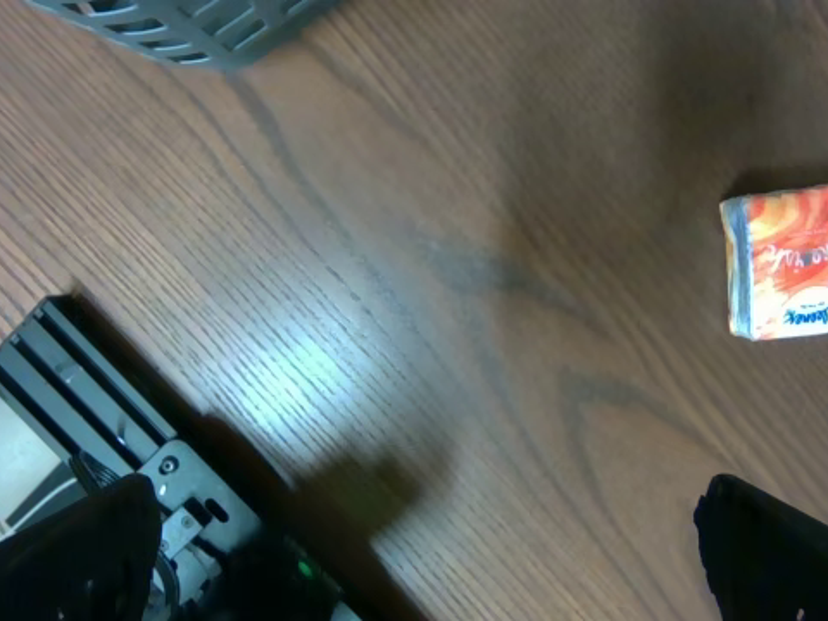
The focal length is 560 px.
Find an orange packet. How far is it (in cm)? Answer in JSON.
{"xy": [785, 226], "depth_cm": 26.9}
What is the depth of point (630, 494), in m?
0.316
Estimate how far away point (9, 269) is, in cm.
32.4
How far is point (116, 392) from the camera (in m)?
0.310
